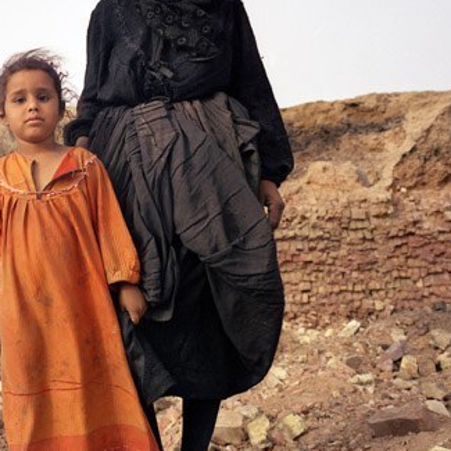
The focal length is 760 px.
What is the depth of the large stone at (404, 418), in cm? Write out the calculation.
Edge pixels: (368, 429), (443, 416)
Real size ≈ 39.0 cm
Size in pixels = √((443 - 368)² + (429 - 416)²) = 76 px
Depth = focal length × real size / size in pixels = 760 × 39.0 / 76 = 390.0 cm
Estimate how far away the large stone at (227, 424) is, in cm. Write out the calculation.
Edge pixels: (225, 408), (225, 446)
Real size ≈ 21.8 cm
Size in pixels = 446 - 408 = 38 px
Depth = focal length × real size / size in pixels = 760 × 21.8 / 38 = 436.0 cm
